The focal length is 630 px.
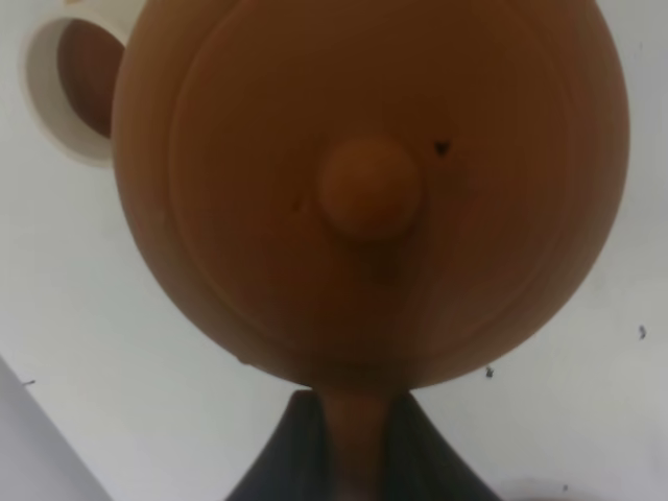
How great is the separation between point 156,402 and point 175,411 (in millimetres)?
15

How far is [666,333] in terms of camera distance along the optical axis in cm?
24.1

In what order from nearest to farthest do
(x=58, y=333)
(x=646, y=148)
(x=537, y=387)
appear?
(x=646, y=148) → (x=537, y=387) → (x=58, y=333)

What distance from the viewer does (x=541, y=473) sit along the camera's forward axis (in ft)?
1.04

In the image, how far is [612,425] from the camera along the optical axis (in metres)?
0.28

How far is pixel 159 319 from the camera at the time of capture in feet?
1.16

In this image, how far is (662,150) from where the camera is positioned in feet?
0.67

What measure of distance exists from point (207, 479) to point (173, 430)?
0.04 m

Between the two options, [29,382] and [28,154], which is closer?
[28,154]

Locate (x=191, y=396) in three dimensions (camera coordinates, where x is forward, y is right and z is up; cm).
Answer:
(37.7, -8.4, -8.8)

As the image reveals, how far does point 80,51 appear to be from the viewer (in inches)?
10.54

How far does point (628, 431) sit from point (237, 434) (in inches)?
8.40

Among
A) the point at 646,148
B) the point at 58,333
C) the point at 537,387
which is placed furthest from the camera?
the point at 58,333

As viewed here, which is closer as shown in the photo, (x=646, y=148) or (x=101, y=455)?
(x=646, y=148)

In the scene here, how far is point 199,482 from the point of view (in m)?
0.42

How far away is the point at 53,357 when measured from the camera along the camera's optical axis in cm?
41.6

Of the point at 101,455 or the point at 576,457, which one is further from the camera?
the point at 101,455

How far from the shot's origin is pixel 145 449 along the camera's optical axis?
424 mm

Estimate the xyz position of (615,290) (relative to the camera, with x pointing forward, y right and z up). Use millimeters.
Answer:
(239, 105, -16)

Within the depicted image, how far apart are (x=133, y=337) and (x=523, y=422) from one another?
0.719 feet

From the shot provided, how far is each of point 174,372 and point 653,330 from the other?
25.4cm

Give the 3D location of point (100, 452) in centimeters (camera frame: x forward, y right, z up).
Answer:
(45.2, -16.4, -14.5)
